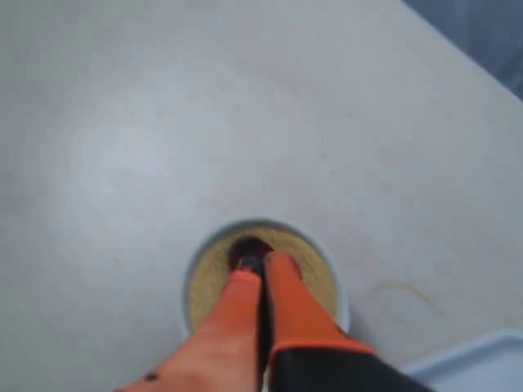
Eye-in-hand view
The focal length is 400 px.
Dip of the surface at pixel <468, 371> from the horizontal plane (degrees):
0
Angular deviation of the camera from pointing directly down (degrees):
22
